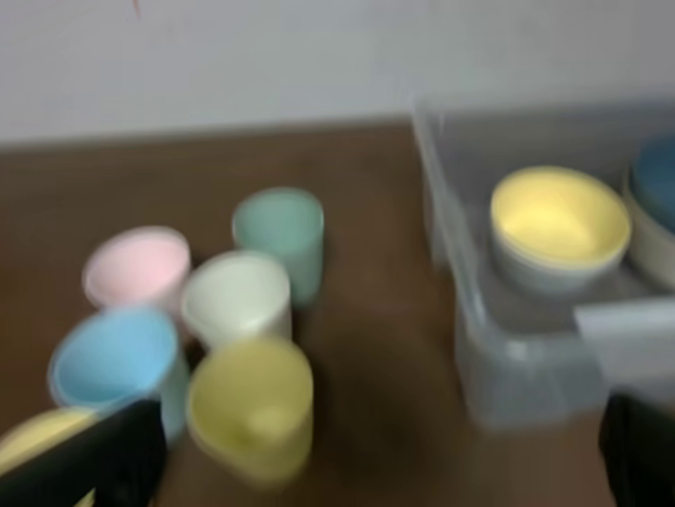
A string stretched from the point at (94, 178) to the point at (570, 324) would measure 576 millimeters.
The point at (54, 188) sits 591 millimeters from the camera.
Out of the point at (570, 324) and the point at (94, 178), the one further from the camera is the point at (94, 178).
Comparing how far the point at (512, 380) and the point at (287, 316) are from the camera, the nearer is the point at (512, 380).
